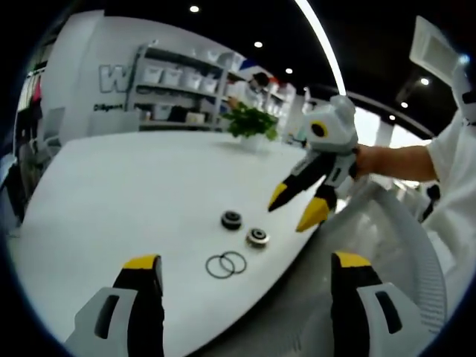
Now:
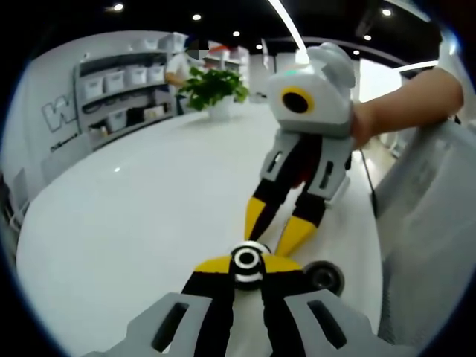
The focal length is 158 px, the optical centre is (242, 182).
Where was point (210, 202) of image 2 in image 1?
[224, 195]
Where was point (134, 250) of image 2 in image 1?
[178, 200]
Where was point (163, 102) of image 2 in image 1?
[206, 111]
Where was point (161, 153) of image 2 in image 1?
[200, 159]
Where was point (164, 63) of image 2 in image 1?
[218, 78]
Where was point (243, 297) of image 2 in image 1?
[224, 230]
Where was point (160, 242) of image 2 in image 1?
[194, 201]
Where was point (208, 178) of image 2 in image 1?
[227, 184]
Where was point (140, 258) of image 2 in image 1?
[181, 204]
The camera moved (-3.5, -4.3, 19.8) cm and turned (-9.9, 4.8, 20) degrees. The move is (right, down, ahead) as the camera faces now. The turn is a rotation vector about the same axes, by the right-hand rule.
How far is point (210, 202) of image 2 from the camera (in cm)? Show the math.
Match in image 1: (224, 195)
Lens distortion: small
With the camera's turn undone = (224, 195) rotated by (9.9, -4.8, -20) degrees = (212, 176)
Disparity in y = 176 - 202 = -26 px
Pixels from centre = 176 - 182 = -6 px
Depth = (focal length * move down - pixels from centre * move ahead) / disparity = (158 * (-4.3) - (-6) * 19.8) / (-26) = (-679.4 - (-118.8)) / (-26) = -560.6 / (-26) = 21.6 cm
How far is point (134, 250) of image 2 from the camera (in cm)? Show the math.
Match in image 1: (178, 200)
Lens distortion: too large to triangulate
Estimated depth ≈ 14.4 cm
